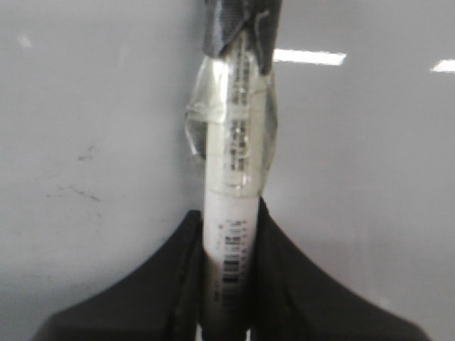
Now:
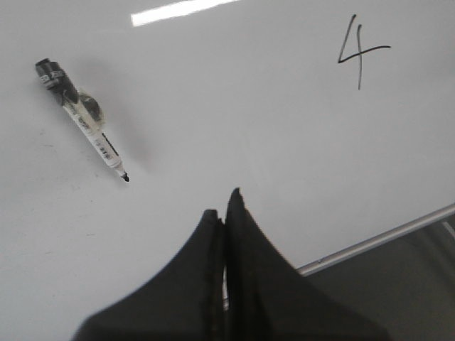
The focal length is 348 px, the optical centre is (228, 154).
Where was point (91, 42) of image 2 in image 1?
out of view
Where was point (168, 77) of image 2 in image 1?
out of view
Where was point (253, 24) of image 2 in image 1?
out of view
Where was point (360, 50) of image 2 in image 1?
out of view
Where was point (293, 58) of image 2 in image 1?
out of view
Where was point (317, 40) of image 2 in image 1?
out of view
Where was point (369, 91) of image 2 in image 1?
out of view
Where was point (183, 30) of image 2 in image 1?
out of view
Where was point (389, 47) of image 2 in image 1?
out of view
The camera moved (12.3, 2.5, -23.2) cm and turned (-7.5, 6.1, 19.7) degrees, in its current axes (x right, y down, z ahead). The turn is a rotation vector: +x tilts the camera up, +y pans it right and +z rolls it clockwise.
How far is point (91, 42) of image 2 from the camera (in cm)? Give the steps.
Match in image 1: out of view, so can't triangulate
Estimated depth ~ 33.1 cm
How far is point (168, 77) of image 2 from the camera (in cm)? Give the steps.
Match in image 1: out of view, so can't triangulate
Estimated depth ~ 36.1 cm
